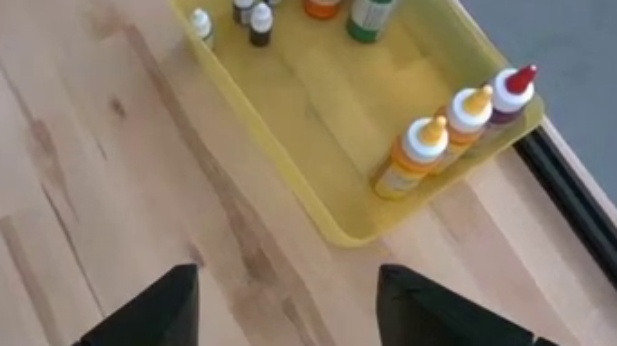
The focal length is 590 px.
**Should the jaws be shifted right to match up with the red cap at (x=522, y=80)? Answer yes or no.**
Yes

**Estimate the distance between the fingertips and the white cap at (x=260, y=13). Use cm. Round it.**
~41 cm

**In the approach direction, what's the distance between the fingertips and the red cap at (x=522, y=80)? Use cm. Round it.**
~30 cm

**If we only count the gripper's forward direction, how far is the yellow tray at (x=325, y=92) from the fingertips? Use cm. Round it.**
~41 cm

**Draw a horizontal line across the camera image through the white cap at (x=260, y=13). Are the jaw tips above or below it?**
Below

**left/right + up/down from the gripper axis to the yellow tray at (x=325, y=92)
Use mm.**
60 mm right, 40 mm down

